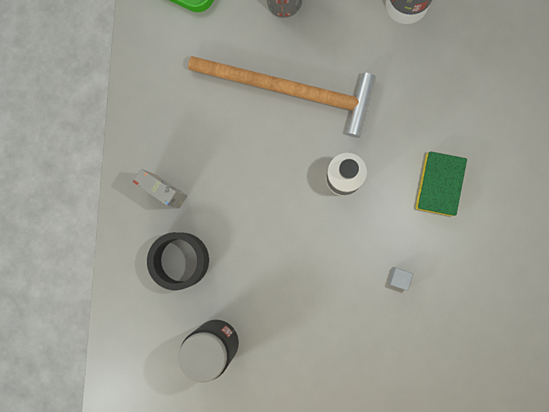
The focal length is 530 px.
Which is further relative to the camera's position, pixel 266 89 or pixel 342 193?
pixel 266 89

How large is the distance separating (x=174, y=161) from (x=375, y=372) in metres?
0.515

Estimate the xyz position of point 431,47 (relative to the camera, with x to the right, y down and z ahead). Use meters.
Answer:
(0.280, -0.282, 0.940)

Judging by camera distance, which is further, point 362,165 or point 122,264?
point 122,264

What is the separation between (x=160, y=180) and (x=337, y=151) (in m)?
0.314

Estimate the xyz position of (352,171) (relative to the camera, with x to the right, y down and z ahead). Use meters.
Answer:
(0.119, -0.053, 0.802)

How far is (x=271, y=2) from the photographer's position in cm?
91.1

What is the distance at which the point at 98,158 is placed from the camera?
5.854 feet

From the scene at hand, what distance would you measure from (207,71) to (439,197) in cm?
46.3

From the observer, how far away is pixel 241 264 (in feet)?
3.083

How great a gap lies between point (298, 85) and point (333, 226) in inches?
10.06

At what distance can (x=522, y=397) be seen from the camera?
0.892m

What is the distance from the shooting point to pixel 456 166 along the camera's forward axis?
898 mm

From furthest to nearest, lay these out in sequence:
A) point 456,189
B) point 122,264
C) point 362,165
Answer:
point 122,264
point 456,189
point 362,165

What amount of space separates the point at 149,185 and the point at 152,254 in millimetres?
120

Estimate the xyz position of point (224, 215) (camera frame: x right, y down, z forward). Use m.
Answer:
(-0.091, 0.017, 0.947)

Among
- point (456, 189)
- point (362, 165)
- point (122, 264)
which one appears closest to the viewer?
point (362, 165)

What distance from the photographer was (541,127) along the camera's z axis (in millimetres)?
918

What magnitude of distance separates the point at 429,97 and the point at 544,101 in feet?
0.645

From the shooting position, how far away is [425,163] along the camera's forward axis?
912mm

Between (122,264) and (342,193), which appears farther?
(122,264)

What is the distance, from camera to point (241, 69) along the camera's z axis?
36.95 inches

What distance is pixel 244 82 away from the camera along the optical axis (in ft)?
3.087
